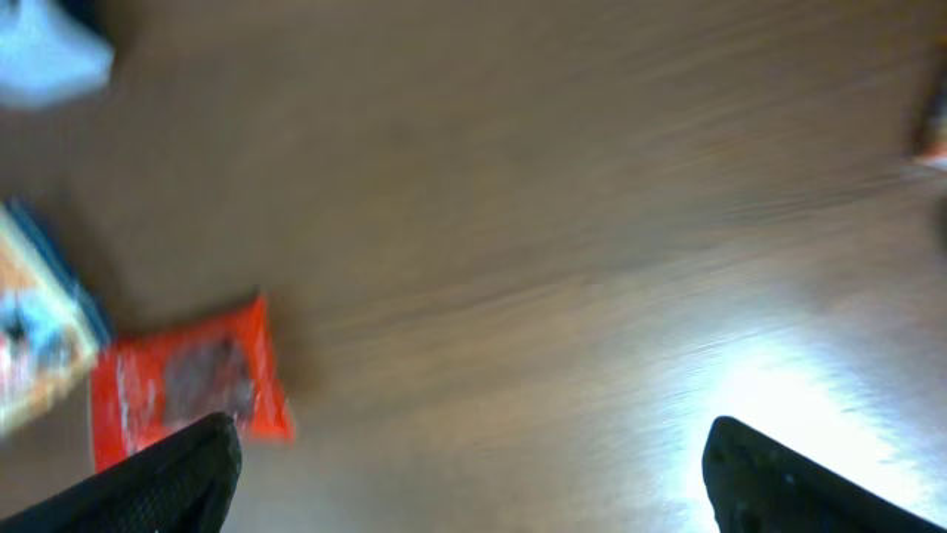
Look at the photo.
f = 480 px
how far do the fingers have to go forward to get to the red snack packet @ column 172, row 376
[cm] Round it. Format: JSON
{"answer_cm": 23}
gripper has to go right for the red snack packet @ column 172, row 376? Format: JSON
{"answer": false}
